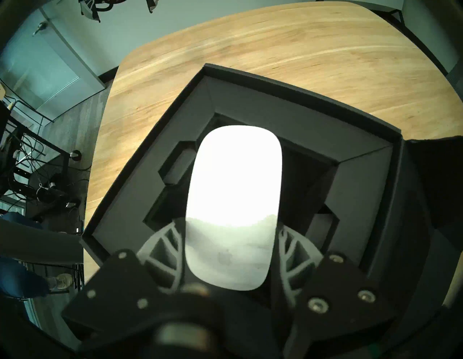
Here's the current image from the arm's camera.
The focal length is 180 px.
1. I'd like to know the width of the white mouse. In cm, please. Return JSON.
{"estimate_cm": 5.7}
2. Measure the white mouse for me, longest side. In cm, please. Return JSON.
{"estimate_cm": 10.8}
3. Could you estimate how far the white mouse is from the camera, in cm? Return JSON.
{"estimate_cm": 10.9}
